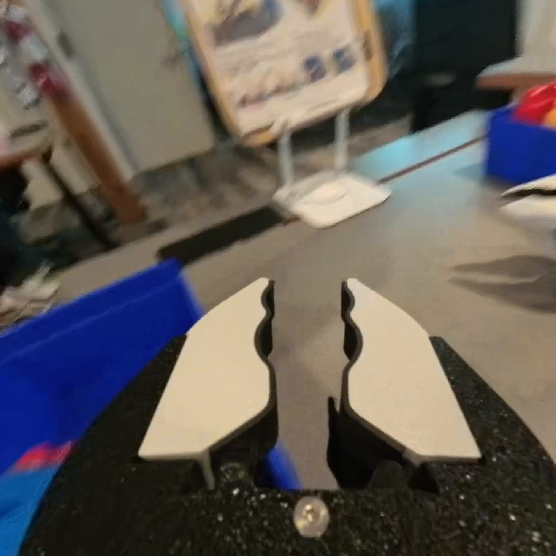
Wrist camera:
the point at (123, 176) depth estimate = 241.5 centimeters
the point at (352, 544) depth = 4.2 centimeters
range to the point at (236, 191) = 265.3 centimeters
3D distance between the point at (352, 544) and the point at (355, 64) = 68.3 centimeters
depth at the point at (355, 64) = 56.8 centimeters
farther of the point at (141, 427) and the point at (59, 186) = the point at (59, 186)
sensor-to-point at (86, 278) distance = 61.0 centimeters
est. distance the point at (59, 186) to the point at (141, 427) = 211.7 centimeters
